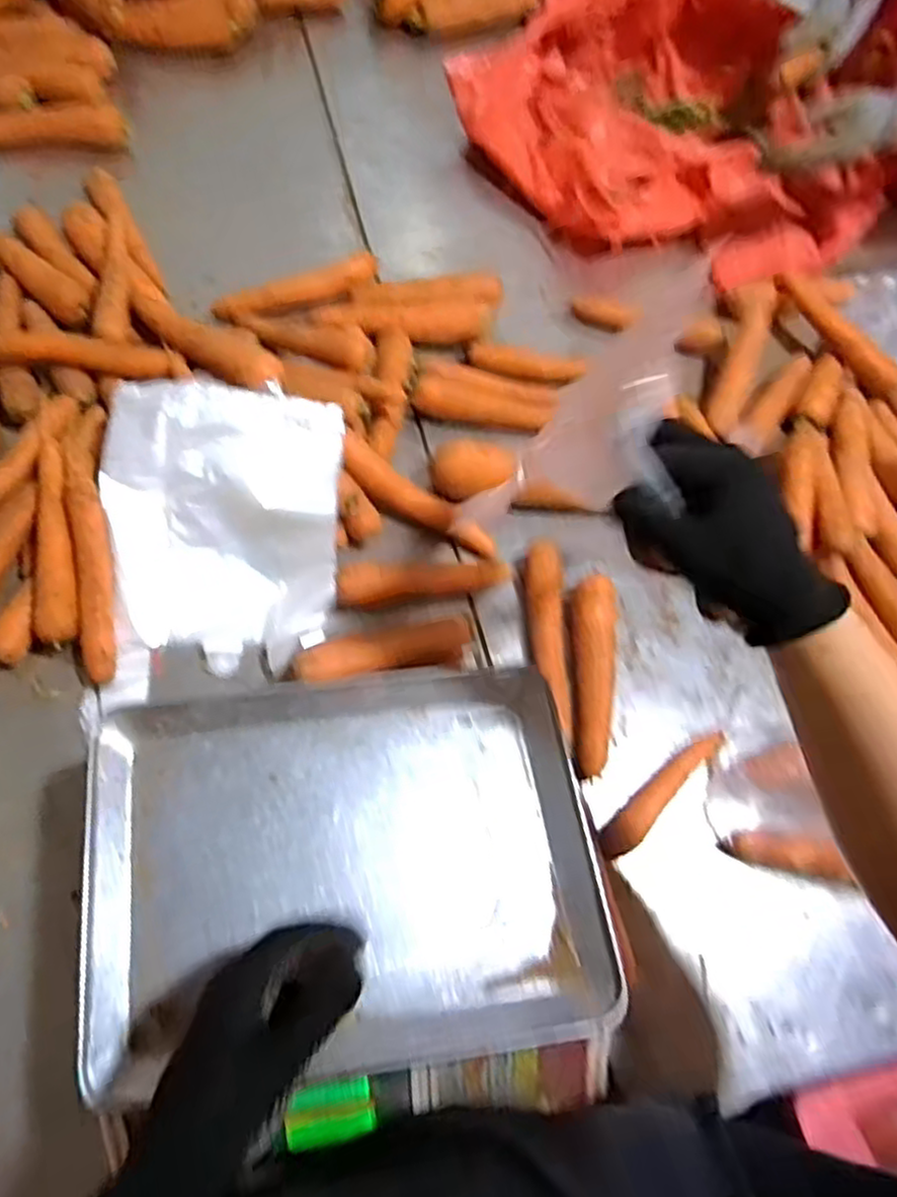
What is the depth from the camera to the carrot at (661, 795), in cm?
61.9
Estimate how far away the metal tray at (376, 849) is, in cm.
48.8
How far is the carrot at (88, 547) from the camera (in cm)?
65.7
